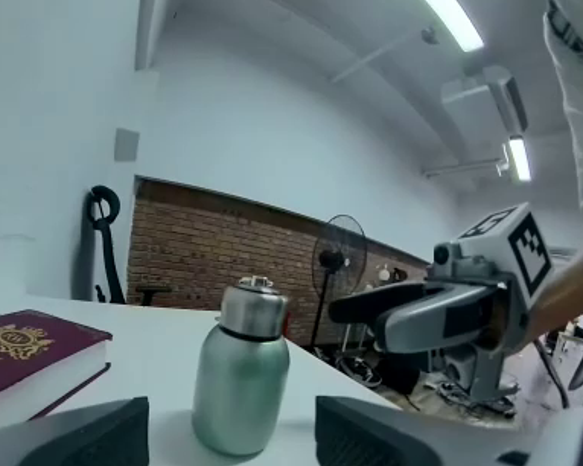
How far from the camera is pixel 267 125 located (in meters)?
2.104

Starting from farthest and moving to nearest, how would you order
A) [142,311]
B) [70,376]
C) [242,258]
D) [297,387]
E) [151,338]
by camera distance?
[242,258]
[142,311]
[151,338]
[297,387]
[70,376]

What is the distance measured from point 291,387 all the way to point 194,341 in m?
0.197

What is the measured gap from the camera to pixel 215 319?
528 millimetres

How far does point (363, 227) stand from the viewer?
2837 millimetres

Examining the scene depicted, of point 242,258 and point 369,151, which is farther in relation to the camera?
point 369,151

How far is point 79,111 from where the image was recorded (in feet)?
1.844

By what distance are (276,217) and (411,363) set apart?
212.6 cm

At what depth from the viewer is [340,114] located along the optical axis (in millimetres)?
2696

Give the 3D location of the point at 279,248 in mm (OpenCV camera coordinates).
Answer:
(-119, 157, 2315)

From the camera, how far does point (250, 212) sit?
213.9 centimetres

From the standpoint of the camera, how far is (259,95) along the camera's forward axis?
6.825 ft

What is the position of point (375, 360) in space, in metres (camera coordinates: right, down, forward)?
(1.116, 1.527, 2.599)

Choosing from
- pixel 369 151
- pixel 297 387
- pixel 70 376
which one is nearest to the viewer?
pixel 70 376

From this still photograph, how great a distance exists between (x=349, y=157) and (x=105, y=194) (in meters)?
2.495

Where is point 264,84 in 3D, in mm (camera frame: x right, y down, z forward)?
(-206, -1439, 2119)

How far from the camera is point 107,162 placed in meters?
1.118

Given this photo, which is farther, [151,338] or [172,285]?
[172,285]

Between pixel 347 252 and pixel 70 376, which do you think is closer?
pixel 70 376

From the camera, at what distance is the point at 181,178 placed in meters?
1.641

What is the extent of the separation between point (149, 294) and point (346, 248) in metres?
1.824

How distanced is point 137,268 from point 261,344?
72.13 inches

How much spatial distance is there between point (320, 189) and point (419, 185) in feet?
7.489
